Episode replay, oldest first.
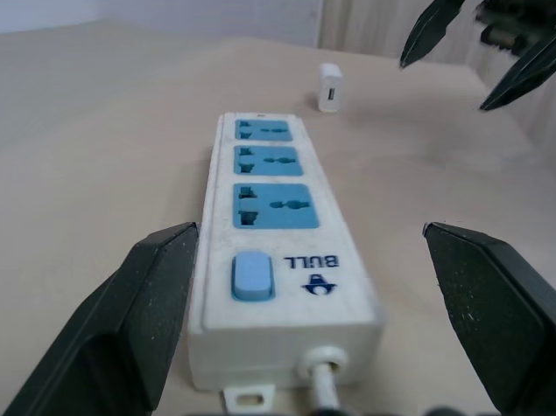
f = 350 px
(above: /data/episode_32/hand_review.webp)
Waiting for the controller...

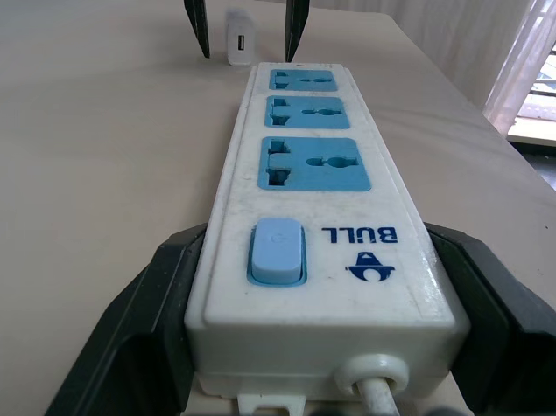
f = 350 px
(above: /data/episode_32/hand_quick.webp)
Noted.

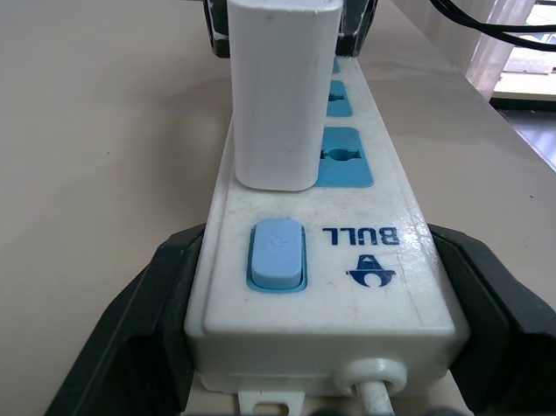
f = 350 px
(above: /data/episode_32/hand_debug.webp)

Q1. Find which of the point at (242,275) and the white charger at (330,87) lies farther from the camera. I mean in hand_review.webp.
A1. The white charger at (330,87), by depth.

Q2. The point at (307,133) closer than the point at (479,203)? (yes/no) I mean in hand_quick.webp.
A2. Yes.

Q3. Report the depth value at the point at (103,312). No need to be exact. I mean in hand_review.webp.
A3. 60 millimetres from the camera.

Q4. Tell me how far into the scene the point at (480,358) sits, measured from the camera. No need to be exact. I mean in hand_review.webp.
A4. 75 millimetres from the camera.

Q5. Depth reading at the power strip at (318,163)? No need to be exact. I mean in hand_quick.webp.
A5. Roughly 114 millimetres.

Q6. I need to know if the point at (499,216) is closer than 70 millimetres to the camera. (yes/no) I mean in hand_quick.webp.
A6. No.

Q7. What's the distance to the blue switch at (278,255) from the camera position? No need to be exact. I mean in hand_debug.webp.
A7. About 75 millimetres.

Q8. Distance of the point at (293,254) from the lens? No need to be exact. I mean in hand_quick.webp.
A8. 73 millimetres.

